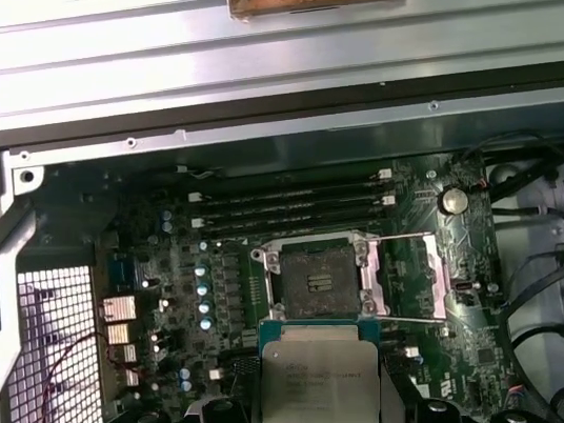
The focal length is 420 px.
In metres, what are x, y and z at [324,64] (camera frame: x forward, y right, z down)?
(0.360, 0.037, -0.127)

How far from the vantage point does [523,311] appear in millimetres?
333

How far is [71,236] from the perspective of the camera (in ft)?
0.84

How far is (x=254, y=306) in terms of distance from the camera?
0.33 m

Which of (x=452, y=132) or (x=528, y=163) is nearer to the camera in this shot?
(x=452, y=132)

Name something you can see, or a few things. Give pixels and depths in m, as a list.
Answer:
- cpu cover (408,276): 0.326 m

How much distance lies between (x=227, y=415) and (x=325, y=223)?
23.7cm

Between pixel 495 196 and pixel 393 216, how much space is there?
0.298 feet

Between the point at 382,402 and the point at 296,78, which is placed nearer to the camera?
the point at 382,402

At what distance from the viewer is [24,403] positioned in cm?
22.1

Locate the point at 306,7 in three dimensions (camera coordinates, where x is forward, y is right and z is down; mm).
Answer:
(360, 22, -177)

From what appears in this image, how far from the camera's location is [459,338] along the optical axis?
12.62 inches

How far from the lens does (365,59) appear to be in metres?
0.36

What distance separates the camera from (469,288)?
0.31 metres

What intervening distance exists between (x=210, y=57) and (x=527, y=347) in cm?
36.0

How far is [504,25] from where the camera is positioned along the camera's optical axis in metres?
0.35

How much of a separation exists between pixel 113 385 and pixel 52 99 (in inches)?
9.63

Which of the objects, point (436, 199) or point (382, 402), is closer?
point (382, 402)
